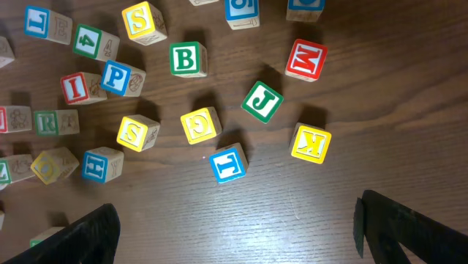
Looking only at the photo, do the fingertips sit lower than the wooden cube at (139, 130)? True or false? true
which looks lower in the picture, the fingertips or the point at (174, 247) the point at (174, 247)
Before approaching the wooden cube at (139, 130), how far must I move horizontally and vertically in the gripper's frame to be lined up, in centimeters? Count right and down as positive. [-9.7, 3.1]
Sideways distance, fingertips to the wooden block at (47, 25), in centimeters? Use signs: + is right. -19.7
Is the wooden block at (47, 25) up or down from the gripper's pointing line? up
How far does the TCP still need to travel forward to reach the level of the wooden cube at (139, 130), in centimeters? 15.2
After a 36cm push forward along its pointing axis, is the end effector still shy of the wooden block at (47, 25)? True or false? false
